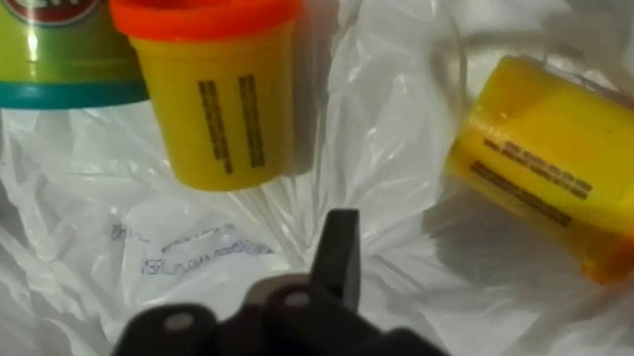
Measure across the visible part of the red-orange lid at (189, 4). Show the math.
Real span ≈ 4.9 cm
Opposite edges: (109, 7), (301, 1)
Span in pixels = √((301 - 109)² + (7 - 1)²) = 192 px
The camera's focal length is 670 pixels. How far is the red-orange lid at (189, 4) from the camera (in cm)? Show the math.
Distance from the camera = focal length × real span / span in pixels = 670 × 4.9 / 192 = 17.1 cm
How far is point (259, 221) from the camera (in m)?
0.230
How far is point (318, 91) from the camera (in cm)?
21.3
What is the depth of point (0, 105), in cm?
18.2
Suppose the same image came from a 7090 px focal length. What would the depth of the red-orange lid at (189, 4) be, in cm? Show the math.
Distance from the camera = focal length × real span / span in pixels = 7090 × 4.9 / 192 = 180.9 cm
